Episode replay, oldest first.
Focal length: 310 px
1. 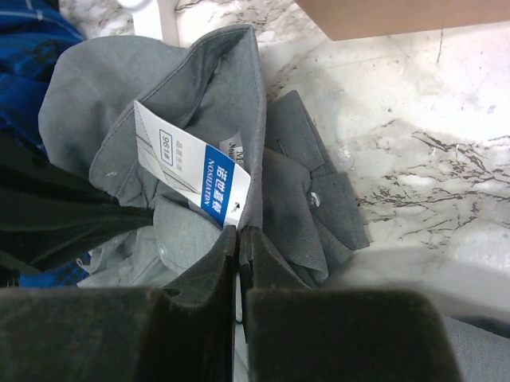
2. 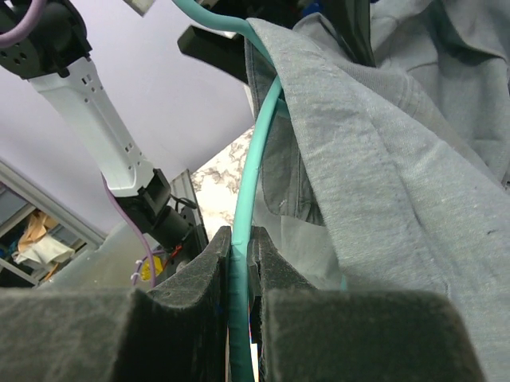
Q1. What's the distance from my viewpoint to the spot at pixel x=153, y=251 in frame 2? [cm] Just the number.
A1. 60.2

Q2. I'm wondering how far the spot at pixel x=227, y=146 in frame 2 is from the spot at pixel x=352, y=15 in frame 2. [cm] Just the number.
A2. 64.9

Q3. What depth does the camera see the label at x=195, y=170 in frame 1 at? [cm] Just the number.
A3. 18.1

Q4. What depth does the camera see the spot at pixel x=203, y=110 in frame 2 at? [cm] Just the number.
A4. 77.5

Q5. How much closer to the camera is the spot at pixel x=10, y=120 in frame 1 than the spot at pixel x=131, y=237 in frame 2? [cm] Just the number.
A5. 51.1

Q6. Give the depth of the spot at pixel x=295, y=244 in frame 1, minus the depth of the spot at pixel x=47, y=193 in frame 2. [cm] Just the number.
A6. -54.9

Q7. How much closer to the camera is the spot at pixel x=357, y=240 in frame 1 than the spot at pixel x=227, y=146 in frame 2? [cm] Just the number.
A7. 63.4

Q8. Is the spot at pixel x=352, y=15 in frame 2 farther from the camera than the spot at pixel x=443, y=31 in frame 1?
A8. Yes.

